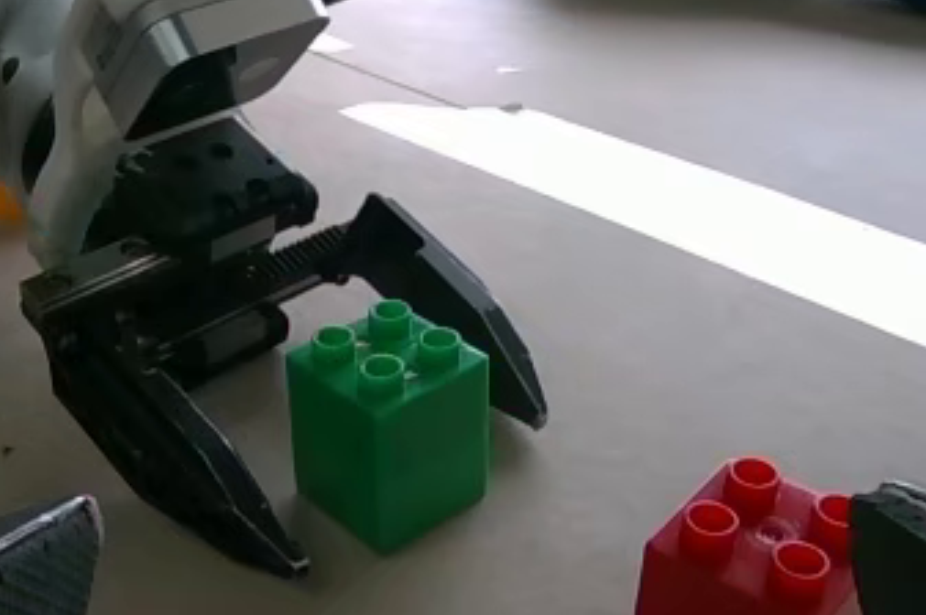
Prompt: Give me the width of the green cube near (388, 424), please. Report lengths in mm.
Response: 43

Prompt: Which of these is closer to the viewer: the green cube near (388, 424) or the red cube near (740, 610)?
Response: red cube

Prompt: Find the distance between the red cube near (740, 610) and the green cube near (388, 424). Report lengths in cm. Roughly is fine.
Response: 8

